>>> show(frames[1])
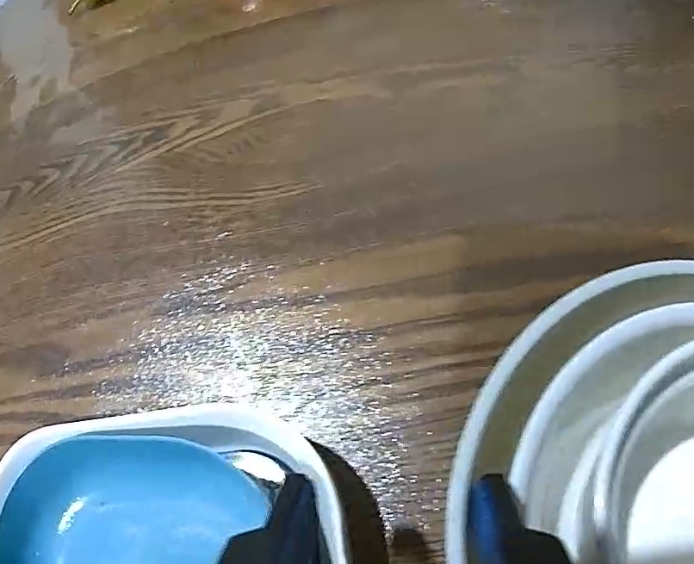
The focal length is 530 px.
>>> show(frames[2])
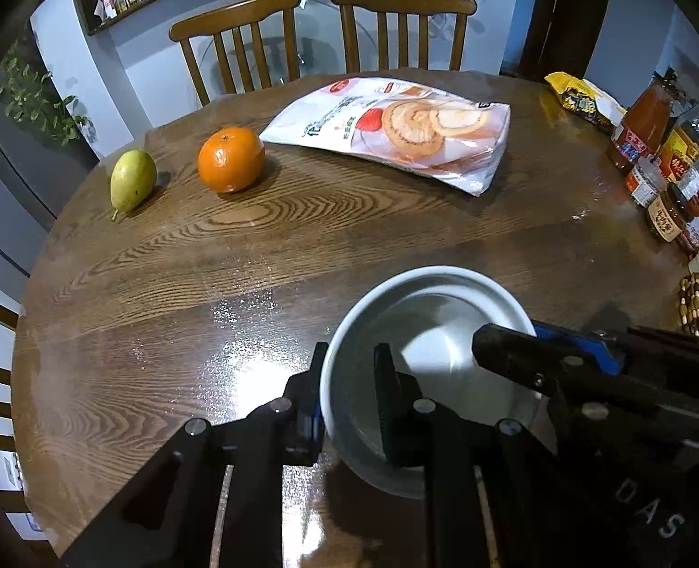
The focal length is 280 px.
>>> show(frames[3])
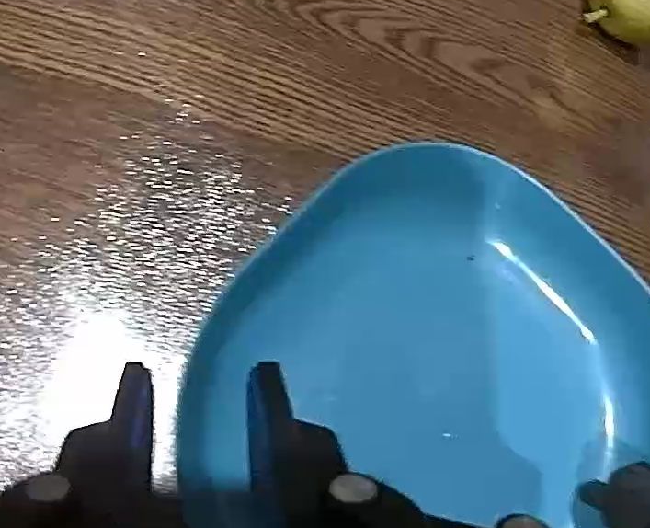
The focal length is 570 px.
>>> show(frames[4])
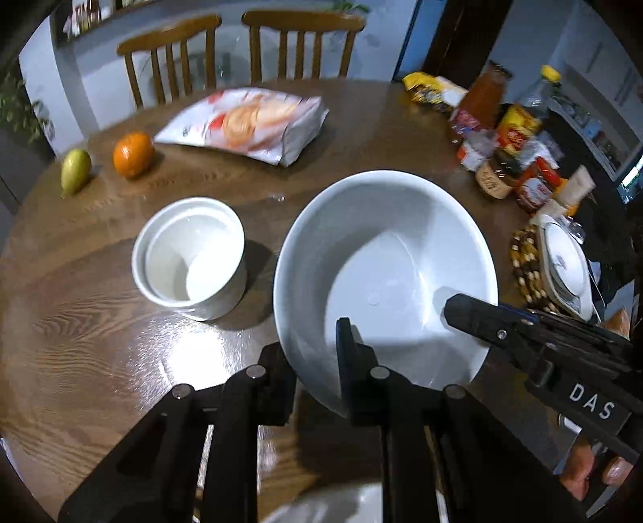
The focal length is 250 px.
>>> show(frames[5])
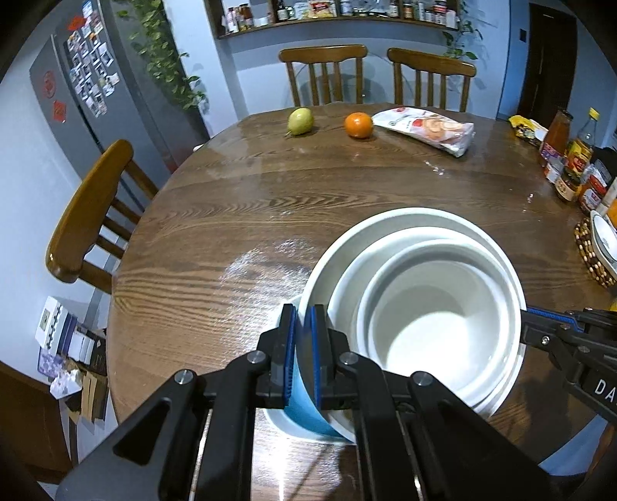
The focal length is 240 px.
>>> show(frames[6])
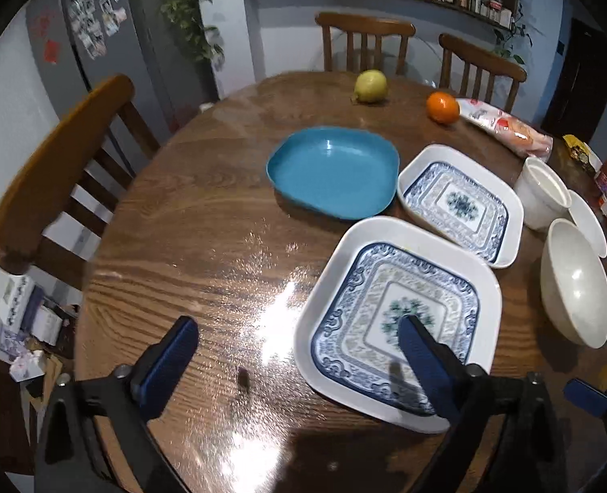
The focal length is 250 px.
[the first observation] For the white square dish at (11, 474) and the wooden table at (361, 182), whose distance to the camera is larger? The wooden table.
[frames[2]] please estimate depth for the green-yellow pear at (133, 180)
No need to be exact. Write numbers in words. Two hundred one millimetres.
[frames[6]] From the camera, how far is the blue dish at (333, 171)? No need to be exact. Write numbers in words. Two hundred fifty-five millimetres.
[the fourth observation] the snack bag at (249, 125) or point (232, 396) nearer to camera Point (232, 396).
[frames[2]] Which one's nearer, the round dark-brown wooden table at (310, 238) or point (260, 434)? Point (260, 434).
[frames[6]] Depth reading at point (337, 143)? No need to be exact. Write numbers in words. Two hundred seventy-one millimetres.
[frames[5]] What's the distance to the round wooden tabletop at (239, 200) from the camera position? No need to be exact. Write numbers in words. Three hundred seventy-three millimetres.
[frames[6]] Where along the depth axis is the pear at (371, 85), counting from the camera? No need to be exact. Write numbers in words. Three hundred thirty-two millimetres.
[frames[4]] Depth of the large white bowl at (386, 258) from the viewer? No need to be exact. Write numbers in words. One hundred forty-five millimetres.
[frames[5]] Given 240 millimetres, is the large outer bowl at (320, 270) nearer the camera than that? Yes.
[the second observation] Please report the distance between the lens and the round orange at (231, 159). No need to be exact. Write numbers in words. One hundred ninety-two millimetres.
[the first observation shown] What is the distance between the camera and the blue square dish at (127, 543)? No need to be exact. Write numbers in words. One hundred fifty-nine millimetres.
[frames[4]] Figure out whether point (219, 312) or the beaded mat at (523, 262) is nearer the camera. Point (219, 312).
